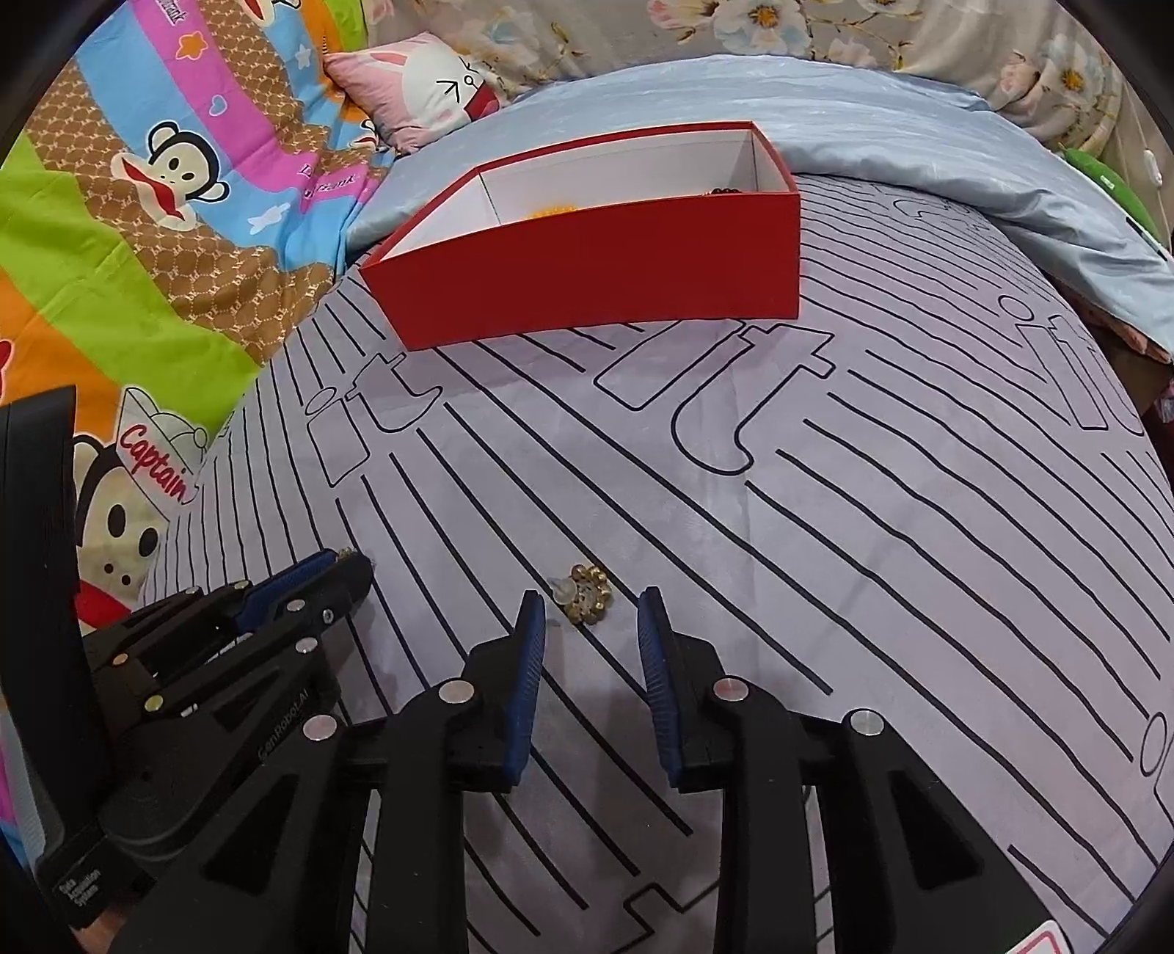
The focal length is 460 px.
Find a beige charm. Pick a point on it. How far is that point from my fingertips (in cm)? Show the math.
Where the fingertips would meet: at (593, 619), depth ≈ 12.9 cm
Beige charm: at (585, 594), depth ≈ 14.2 cm
Forward = object depth − fingertip depth = 14.2 − 12.9 = 1.3 cm
Right of the fingertips ≈ -0.3 cm
Down from the fingertips ≈ -0.5 cm
Straight-line distance = √(forward² + right² + down²) = √(1.3² + (-0.3)² + (-0.5)²) = 1.4 cm
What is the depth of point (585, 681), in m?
0.130
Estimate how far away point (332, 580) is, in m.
0.148
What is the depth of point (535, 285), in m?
0.205
